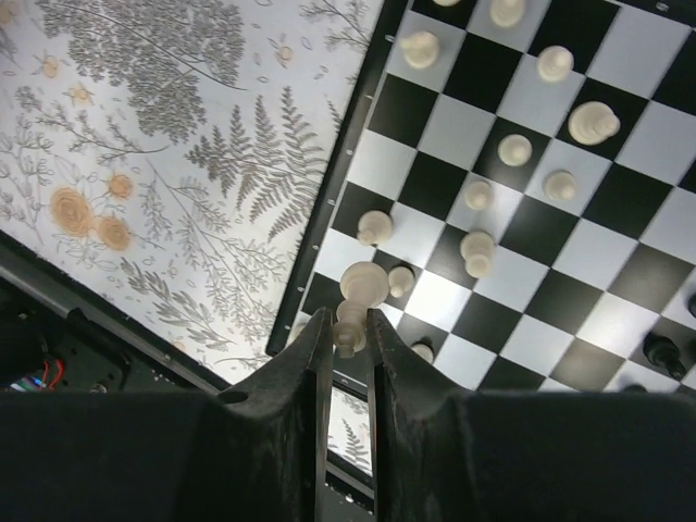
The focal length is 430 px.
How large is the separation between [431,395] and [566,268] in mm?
195

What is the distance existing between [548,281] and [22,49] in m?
0.389

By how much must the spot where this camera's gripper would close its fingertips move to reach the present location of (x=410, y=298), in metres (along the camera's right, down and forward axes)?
(0.038, 0.001, 0.118)

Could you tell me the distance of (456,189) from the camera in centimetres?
24.0

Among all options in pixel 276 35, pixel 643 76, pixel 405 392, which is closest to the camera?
pixel 405 392

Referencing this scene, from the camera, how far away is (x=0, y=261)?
366 millimetres

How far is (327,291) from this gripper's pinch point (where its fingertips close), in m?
0.132

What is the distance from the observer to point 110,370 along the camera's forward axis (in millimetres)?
366

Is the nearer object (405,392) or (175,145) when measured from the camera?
(405,392)

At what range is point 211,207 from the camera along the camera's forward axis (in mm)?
302

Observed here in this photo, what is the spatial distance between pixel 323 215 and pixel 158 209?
5.32 inches

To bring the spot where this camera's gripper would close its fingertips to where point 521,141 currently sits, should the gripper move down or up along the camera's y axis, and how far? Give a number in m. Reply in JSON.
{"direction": "up", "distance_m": 0.083}

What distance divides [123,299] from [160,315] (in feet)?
0.117

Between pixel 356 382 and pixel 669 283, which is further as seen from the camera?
pixel 356 382

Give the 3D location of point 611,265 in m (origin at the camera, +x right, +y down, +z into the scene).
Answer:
(0.142, 0.000, 0.231)

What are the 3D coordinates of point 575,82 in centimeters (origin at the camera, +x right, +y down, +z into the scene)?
(11.1, -9.1, 20.9)

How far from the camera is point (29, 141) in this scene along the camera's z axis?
1.064 ft

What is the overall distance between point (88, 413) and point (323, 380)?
7.3 cm

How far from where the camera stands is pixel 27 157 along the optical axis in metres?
0.329

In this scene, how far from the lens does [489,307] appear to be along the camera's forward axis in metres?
0.256

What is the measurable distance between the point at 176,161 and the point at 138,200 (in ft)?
0.155

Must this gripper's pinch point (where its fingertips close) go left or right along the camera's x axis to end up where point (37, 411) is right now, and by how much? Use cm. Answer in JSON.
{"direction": "left", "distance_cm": 2.3}

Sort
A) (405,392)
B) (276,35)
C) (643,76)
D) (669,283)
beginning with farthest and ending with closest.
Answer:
(276,35) → (669,283) → (643,76) → (405,392)

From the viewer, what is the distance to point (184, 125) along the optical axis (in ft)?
0.944

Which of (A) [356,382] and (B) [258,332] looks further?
(B) [258,332]

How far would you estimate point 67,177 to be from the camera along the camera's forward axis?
326 mm

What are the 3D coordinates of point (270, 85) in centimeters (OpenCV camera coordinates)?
(-5.1, -11.3, 26.5)
